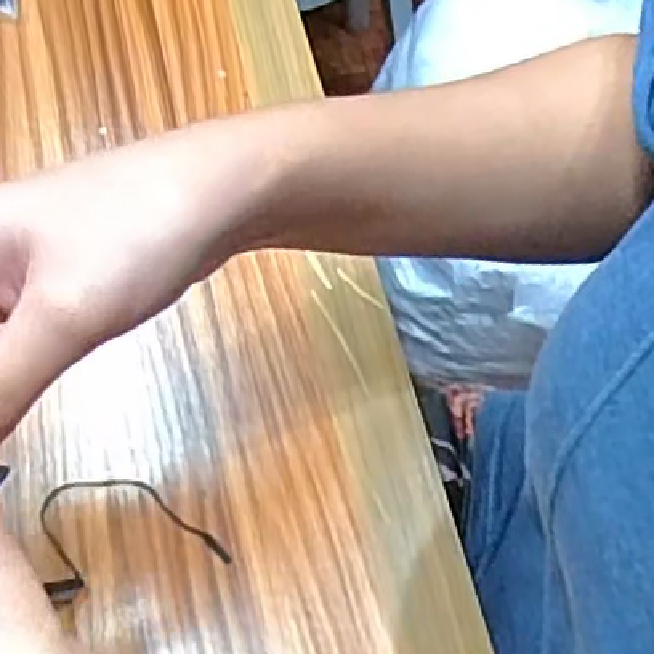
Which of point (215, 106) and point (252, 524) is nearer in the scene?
point (252, 524)

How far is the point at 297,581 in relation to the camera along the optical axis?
14.84 inches

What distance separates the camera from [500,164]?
331 mm

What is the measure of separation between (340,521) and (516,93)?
0.177m

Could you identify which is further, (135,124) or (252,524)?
(135,124)

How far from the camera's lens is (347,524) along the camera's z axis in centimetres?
38.7

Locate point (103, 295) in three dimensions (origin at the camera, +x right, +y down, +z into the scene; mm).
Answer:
(-57, -8, 249)

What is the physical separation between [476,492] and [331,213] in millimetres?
218

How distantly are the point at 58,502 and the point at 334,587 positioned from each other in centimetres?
11.2

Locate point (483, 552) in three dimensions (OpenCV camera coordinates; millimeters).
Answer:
(73, 104, 458)

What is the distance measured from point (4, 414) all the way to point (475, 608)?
20.9 cm

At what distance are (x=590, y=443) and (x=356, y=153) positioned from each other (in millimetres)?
112

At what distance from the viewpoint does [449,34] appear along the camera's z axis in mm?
1053

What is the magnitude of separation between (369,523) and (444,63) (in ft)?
2.522

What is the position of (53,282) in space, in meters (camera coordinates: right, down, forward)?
(-0.068, -0.011, 0.246)

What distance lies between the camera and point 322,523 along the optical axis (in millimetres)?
388

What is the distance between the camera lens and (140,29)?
52.2cm

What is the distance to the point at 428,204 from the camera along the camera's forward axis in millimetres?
322

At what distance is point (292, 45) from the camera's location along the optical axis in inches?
20.00

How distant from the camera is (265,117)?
0.284m
